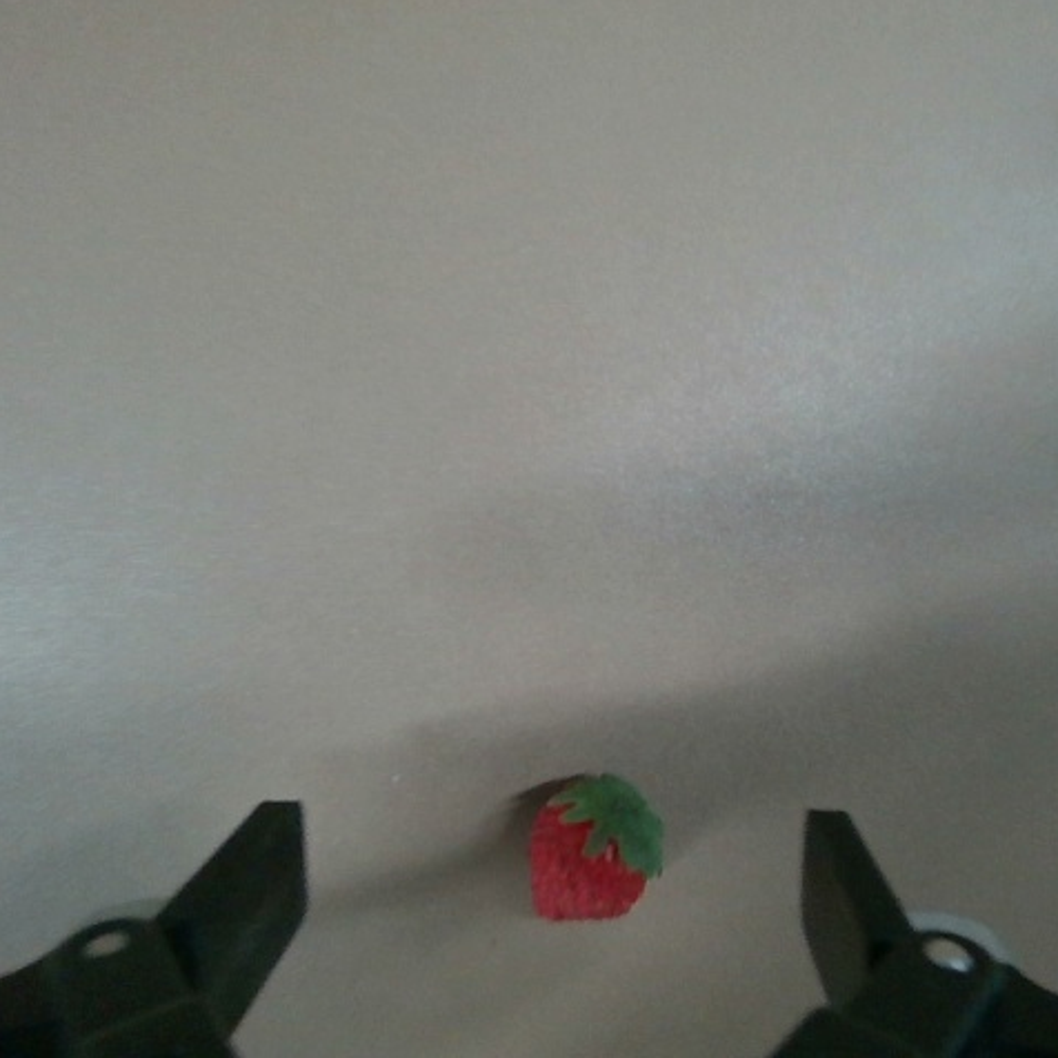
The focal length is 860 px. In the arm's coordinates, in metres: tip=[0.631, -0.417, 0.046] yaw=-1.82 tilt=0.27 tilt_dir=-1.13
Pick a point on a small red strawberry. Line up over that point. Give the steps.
Small red strawberry: pixel (594, 847)
Going straight down, the gripper lands at: (530, 811)
Gap right in the image ≈ 0.013 m
Gap up in the image ≈ -0.006 m
Image right, in the arm's axes = (cos(yaw), sin(yaw)) = (cos(-1.82), sin(-1.82)) = (-0.247, -0.969)
Image up, in the arm's axes = (-sin(yaw), cos(yaw)) = (0.969, -0.247)
Move = gap right · image right + gap up · image up = 0.013 · (-0.247, -0.969) + (-0.006) · (0.969, -0.247) = (-0.009, -0.011) m
Target = tip + move = (0.631, -0.417) + (-0.009, -0.011) = (0.622, -0.428) m
Length of the move = √((-0.009)² + (-0.011)²) = 0.014 m
Lined up to begin with (within 0.02 m)? 0.014 < 0.02, so yes
